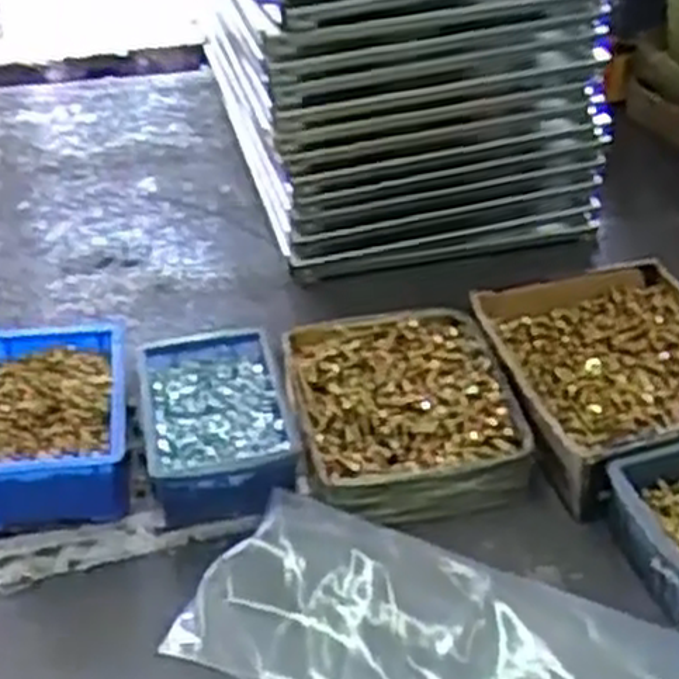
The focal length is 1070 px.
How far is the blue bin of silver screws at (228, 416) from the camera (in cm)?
73.2
